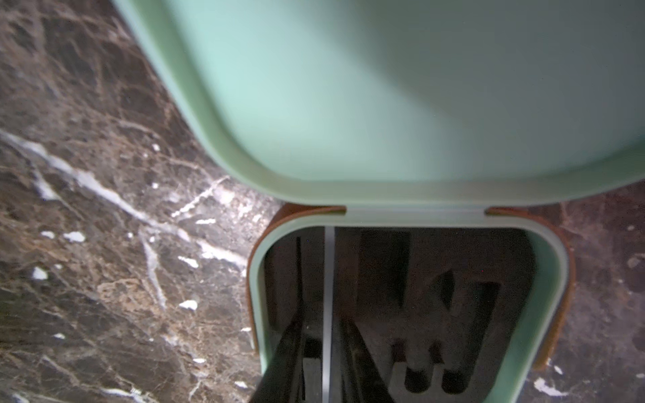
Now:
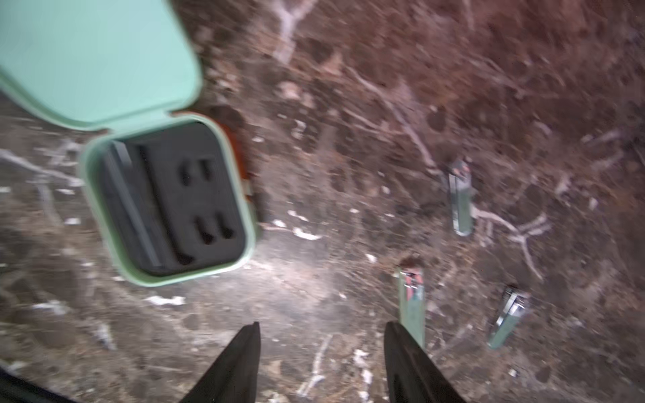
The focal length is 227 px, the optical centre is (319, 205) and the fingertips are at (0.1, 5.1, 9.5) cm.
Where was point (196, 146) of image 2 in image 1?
[484, 261]
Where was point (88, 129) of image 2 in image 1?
[299, 199]
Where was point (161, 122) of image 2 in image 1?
[453, 217]
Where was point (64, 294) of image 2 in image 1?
[151, 385]
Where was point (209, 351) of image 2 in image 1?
out of view
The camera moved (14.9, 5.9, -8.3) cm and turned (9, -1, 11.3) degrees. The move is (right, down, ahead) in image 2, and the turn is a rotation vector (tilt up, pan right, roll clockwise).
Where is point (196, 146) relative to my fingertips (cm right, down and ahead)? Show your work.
In image 1: (484, 261)
Lens distortion: small
Corrected for the turn = (484, 261) rotated by (-9, 1, -11.3) degrees = (509, 265)
Parallax in x = 509 - 196 = 313 px
Pixels from centre = 509 - 319 = 190 px
Depth = (focal length · move right - pixels from centre · move ahead) / parallax = (227 · 14.9 - 190 · (-8.3)) / 313 = (3382.3 - (-1577)) / 313 = 4959.3 / 313 = 15.8 cm
Right of the camera ≈ -8.6 cm
Down from the camera ≈ -3.9 cm
From the fingertips = (right, down, depth) - fingertips = (-8.6, -3.9, 15.8) - (0.1, 5.1, 9.5) = (-8.7, -9.0, 6.3) cm
Between the fingers? no
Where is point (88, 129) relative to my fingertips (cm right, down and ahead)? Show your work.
In image 1: (299, 199)
Lens distortion: small
Corrected for the turn = (299, 199) rotated by (-9, 1, -11.3) degrees = (306, 238)
Parallax in x = 306 - 88 = 218 px
Pixels from centre = 306 - 319 = -13 px
Depth = (focal length · move right - pixels from centre · move ahead) / parallax = (227 · 14.9 - (-13) · (-8.3)) / 218 = (3382.3 - 107.9) / 218 = 3274.4 / 218 = 15.0 cm
Right of the camera ≈ -15.3 cm
Down from the camera ≈ -4.8 cm
From the fingertips = (right, down, depth) - fingertips = (-15.3, -4.8, 15.0) - (0.1, 5.1, 9.5) = (-15.4, -9.9, 5.5) cm
Between the fingers? no
